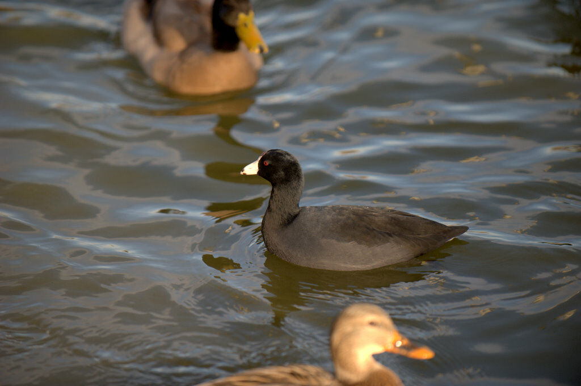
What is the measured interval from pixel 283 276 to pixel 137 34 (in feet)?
31.1

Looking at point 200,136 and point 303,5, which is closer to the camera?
point 200,136

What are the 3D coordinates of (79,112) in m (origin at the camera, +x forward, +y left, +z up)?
(17.16, 2.69, 1.03)

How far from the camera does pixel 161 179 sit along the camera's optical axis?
14.6 metres

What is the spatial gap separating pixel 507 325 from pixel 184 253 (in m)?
3.32

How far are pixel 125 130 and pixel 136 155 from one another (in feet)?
3.63

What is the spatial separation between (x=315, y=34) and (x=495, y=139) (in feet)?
20.6

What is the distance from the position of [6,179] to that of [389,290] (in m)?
5.10

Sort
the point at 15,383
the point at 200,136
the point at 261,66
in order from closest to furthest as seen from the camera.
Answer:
the point at 15,383, the point at 200,136, the point at 261,66

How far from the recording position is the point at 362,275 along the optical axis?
11.3 meters

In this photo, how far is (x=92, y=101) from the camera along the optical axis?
696 inches

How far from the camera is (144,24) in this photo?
2030 cm

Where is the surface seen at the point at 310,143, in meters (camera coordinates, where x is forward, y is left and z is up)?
(16.00, -0.24, 0.58)

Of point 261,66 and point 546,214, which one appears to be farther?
point 261,66

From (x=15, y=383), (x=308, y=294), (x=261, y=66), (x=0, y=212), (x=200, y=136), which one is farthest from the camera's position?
(x=261, y=66)

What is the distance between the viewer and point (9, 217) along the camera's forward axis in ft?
42.5

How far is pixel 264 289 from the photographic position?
11133 mm

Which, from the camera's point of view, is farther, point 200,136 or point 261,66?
point 261,66

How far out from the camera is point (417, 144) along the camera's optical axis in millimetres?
15656

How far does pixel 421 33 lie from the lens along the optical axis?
2112cm

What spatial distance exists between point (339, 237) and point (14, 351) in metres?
2.93

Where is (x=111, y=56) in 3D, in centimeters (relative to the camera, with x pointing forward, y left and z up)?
(2020, 268, 204)

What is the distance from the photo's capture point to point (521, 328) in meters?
9.98
